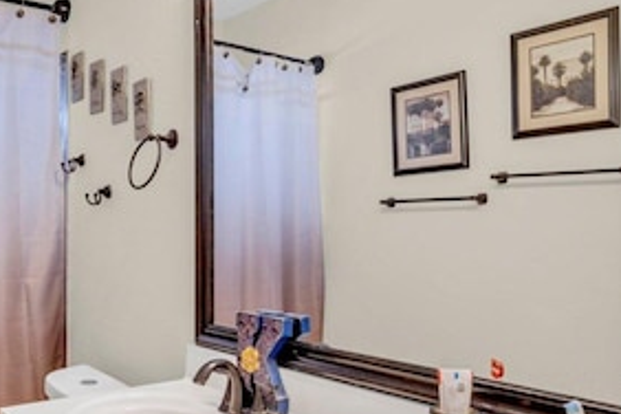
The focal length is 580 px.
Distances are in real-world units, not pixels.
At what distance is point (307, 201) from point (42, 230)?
3.95 feet

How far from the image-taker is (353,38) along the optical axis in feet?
3.97

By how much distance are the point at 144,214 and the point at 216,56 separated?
53 cm

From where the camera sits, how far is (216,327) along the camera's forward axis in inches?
56.6

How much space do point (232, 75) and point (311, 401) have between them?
78 cm

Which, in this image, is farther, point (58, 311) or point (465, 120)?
point (58, 311)

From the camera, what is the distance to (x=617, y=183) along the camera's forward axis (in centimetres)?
91

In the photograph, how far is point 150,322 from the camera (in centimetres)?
165

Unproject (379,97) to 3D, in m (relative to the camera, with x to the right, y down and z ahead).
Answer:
(0.11, -0.20, 1.17)

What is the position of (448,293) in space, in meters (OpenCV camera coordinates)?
(0.21, 0.15, 1.06)

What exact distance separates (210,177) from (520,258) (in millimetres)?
753

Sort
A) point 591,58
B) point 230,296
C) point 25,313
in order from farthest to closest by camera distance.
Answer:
point 25,313 > point 230,296 > point 591,58

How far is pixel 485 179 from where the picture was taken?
1.03 metres

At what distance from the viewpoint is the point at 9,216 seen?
189cm

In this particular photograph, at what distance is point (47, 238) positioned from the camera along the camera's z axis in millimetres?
1993

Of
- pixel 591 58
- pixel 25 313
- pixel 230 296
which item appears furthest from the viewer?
pixel 25 313

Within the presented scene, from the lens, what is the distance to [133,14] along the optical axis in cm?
175

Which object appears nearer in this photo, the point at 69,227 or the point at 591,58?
the point at 591,58

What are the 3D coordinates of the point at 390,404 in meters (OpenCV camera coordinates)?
(0.13, 0.35, 1.07)

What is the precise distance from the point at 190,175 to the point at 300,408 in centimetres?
67

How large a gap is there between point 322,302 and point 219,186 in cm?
42

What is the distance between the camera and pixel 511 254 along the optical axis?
3.27 ft

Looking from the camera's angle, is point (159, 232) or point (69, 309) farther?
point (69, 309)
